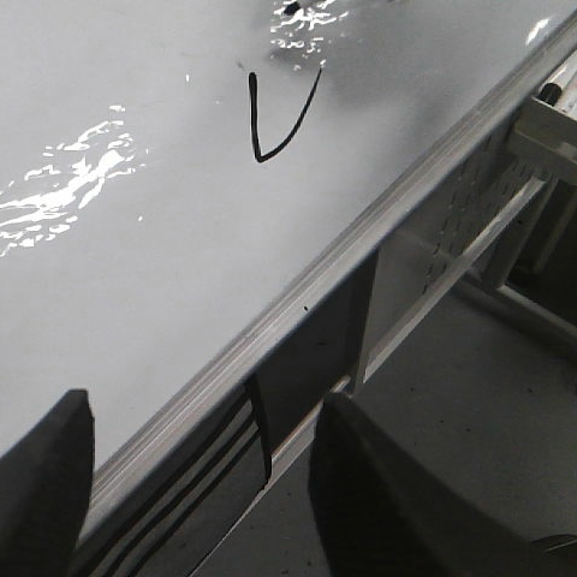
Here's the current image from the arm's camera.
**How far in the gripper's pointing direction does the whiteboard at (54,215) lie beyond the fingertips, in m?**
Approximately 0.143 metres.

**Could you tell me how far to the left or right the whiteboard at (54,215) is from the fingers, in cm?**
My estimate is 6.0 centimetres left.

